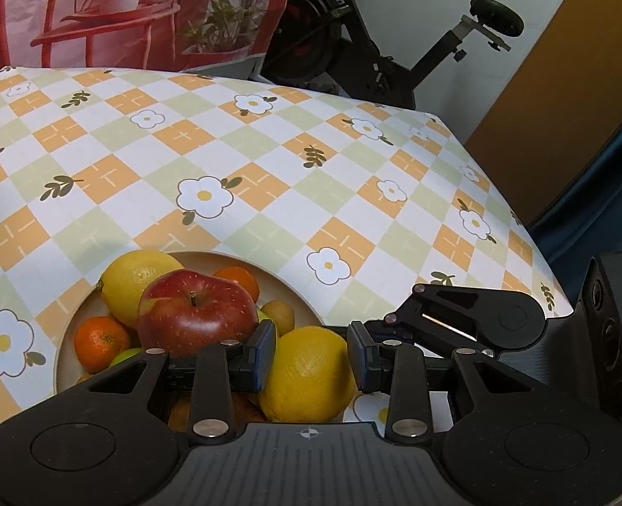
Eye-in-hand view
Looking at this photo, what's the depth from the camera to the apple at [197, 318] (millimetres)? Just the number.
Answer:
143
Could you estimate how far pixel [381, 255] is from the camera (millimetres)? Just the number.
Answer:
345
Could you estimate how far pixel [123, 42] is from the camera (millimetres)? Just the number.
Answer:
677
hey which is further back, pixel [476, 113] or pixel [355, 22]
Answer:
pixel [476, 113]
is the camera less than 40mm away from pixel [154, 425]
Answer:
No
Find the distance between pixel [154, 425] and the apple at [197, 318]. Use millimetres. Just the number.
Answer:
89
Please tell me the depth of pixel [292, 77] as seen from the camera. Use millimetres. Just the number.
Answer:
1354
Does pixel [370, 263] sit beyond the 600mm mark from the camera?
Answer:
No
